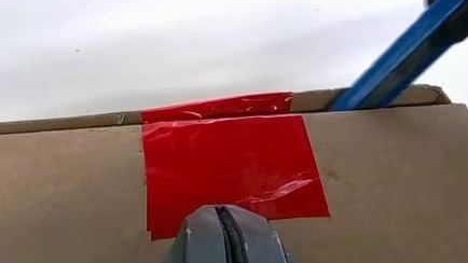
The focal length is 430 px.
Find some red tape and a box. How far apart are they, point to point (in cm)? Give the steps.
Red tape: pixel (252, 163), depth ≈ 12.1 cm
Box: pixel (421, 258), depth ≈ 10.3 cm
Difference across the image ≈ 4.6 cm
Depth difference = 12.1 − 10.3 = 1.8 cm
Total distance = √(difference across the image² + depth difference²) = √(4.6² + 1.8²) = 4.9 cm
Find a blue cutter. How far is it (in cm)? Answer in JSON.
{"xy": [418, 47], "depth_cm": 12.9}
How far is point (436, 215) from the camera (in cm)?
10.8
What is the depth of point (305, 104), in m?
0.141
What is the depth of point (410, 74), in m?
0.132
